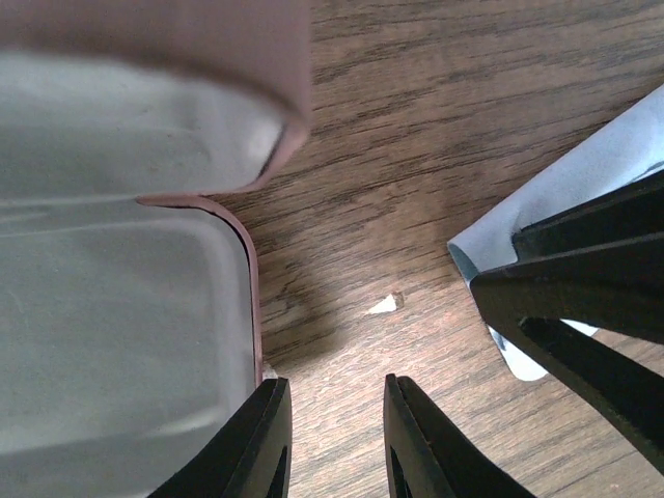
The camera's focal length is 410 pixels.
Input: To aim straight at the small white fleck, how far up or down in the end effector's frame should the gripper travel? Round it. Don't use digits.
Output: one centimetre up
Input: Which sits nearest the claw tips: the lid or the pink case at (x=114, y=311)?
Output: the pink case
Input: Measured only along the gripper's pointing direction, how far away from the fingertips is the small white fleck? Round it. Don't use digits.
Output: three centimetres
